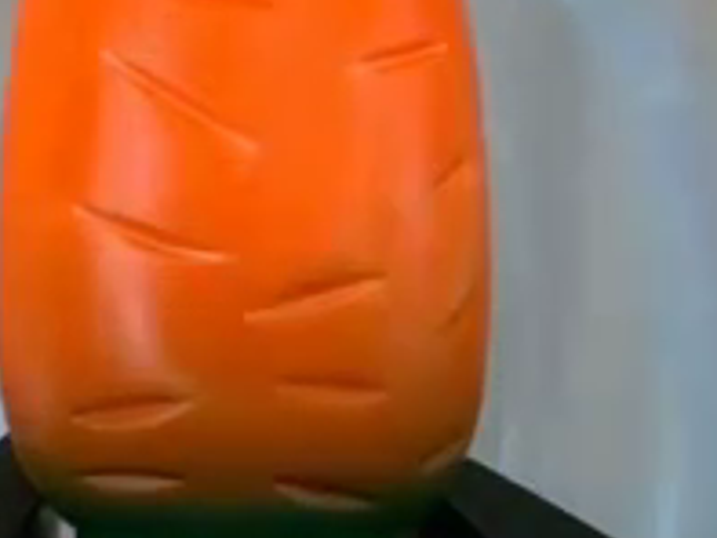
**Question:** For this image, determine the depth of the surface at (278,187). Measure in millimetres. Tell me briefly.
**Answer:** Close to 79 mm.

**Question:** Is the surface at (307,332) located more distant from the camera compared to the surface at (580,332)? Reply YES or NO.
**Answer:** NO

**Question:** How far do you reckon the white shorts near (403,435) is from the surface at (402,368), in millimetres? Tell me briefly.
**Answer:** I can't find the white shorts in this picture.

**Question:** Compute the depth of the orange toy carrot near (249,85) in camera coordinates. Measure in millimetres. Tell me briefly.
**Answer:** 80 mm or so.

